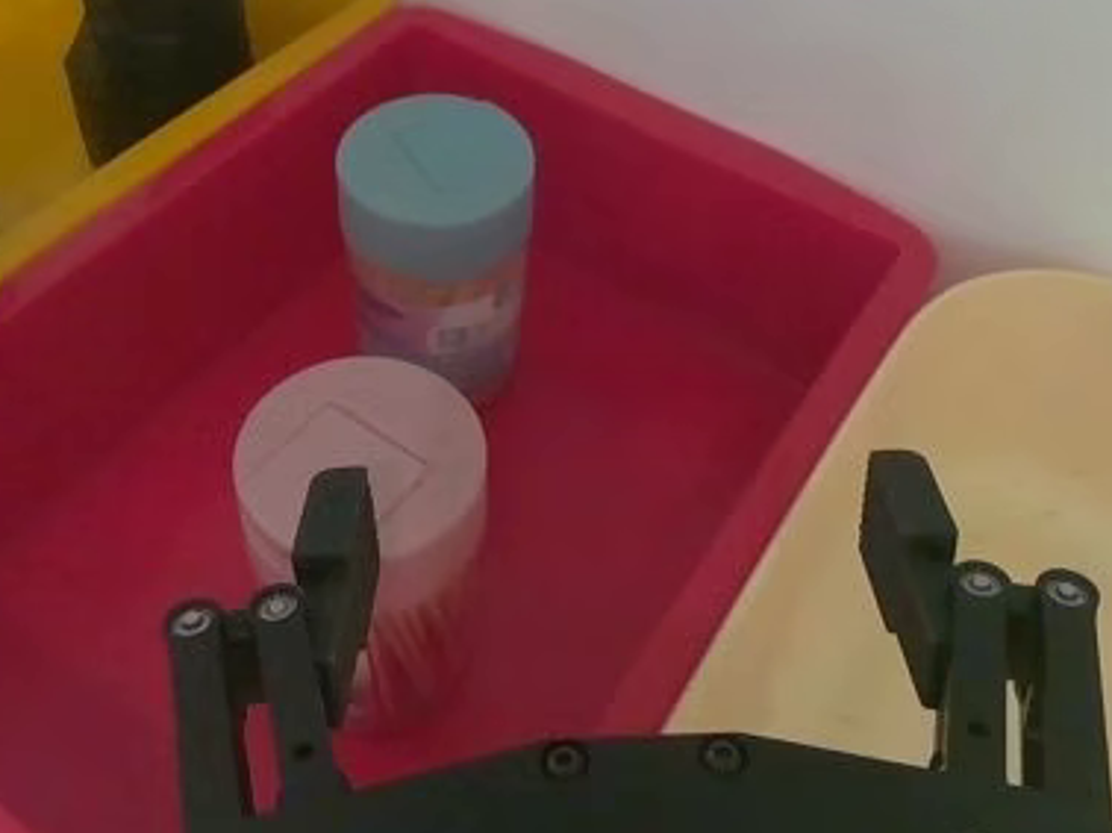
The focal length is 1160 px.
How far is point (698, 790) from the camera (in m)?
0.11
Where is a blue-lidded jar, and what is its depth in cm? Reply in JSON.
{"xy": [433, 163], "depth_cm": 28.3}
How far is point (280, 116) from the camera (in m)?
0.32
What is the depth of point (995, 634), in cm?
14.2
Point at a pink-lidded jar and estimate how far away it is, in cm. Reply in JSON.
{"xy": [380, 413], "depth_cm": 23.2}
